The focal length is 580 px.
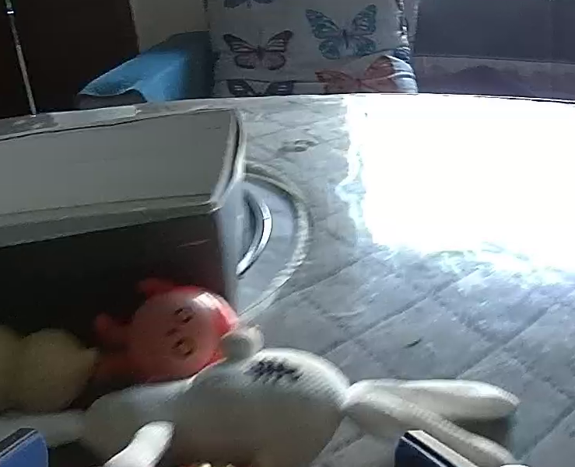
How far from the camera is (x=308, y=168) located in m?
0.477

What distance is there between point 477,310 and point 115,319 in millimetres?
187

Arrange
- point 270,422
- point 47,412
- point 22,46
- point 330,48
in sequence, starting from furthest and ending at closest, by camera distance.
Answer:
point 22,46 > point 330,48 > point 47,412 > point 270,422

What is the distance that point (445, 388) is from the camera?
0.224m

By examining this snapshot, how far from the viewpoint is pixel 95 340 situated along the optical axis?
0.278 meters

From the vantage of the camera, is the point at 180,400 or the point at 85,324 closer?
the point at 180,400

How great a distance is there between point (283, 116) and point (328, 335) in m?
0.362

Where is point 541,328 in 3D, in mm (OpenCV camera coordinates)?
(133, 46, 277)

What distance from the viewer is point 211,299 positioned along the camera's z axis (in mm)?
241

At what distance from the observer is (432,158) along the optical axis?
48.3 cm

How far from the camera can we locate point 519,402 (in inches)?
9.18

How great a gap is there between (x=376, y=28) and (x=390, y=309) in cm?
147.7

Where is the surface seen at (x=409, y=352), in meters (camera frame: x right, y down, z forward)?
(0.059, 0.056, 0.270)

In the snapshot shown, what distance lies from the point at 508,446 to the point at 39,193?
0.388 meters

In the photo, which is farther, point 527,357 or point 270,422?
point 527,357

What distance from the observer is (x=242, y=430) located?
0.186 m

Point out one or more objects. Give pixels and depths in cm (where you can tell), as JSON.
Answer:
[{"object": "peanut toy", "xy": [19, 373], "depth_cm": 22.4}, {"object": "white plush rabbit", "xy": [268, 396], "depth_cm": 18.9}, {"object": "open box", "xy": [34, 217]}, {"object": "red round doll", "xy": [174, 334], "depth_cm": 22.7}]

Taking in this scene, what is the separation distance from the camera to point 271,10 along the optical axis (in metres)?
1.651
